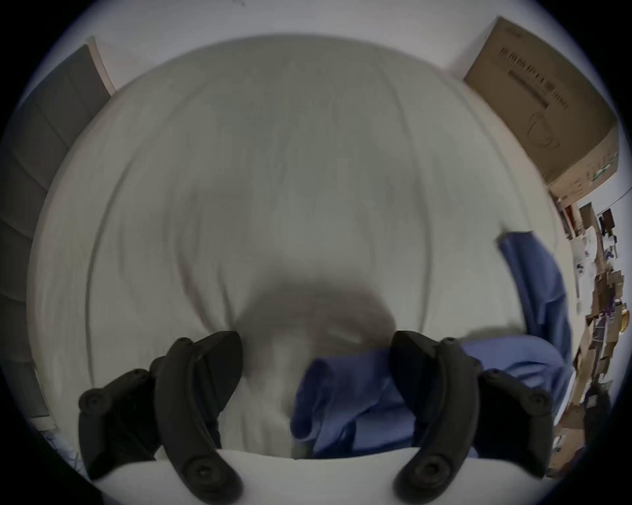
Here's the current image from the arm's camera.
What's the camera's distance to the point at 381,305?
About 0.087 m.
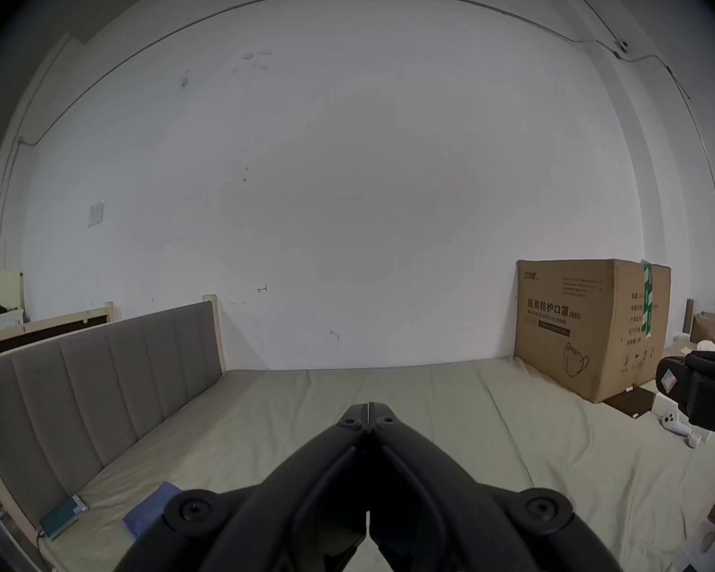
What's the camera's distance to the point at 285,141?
About 1.099 m.
